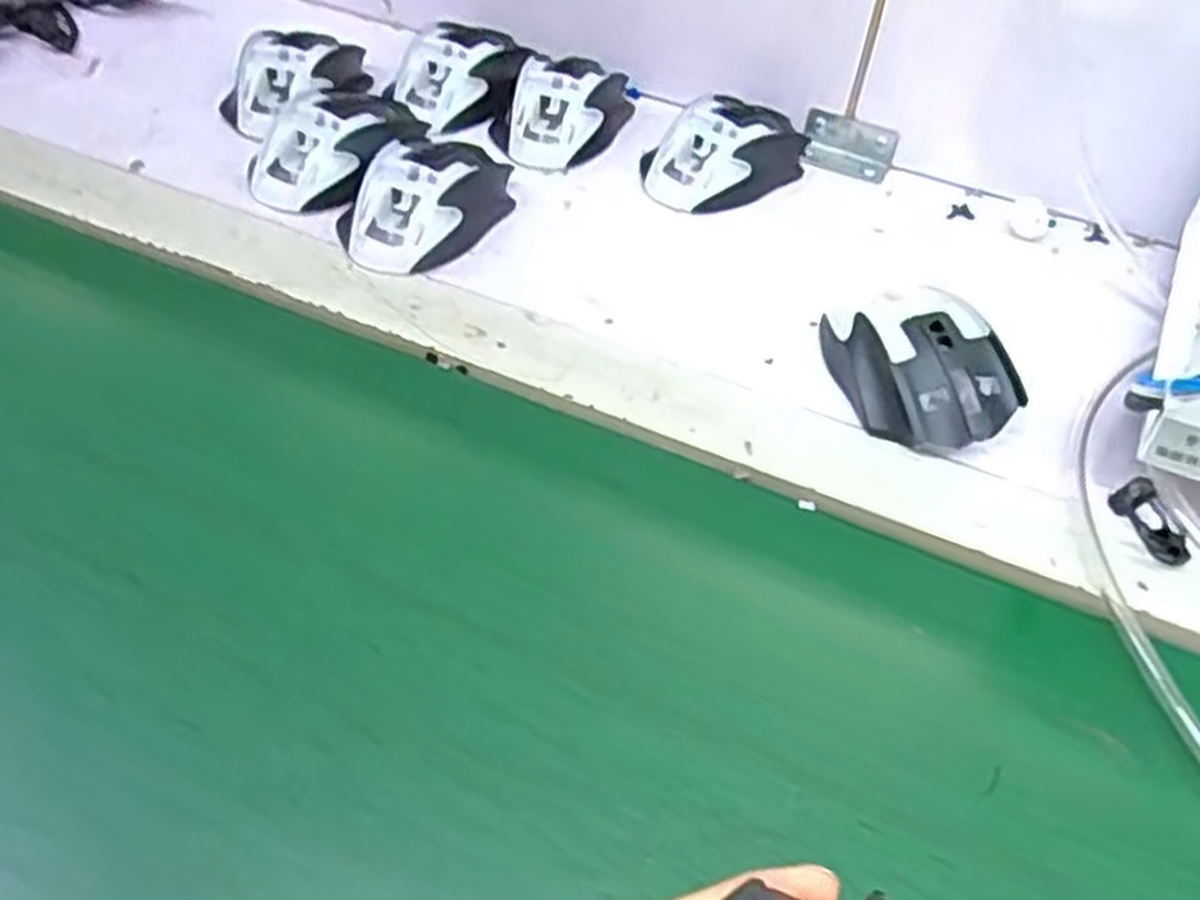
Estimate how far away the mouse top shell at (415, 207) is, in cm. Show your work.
Edges: (343, 212), (512, 212)
True size ≈ 9.3 cm
Size in the image = 512 − 343 = 169 px
Focal length ≈ 1000 px
Distance from the camera = focal length × true size ÷ size in the image = 1000 × 9.3 ÷ 169 = 55.0 cm
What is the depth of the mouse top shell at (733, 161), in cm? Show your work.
Edges: (641, 156), (803, 156)
True size ≈ 9.9 cm
Size in the image = 803 − 641 = 162 px
Distance from the camera = focal length × true size ÷ size in the image = 1000 × 9.9 ÷ 162 = 61.1 cm
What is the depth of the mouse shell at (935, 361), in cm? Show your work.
Edges: (883, 294), (961, 450)
True size ≈ 8.5 cm
Size in the image = √((961 − 883)² + (450 − 294)²) = 174 px
Distance from the camera = focal length × true size ÷ size in the image = 1000 × 8.5 ÷ 174 = 48.9 cm
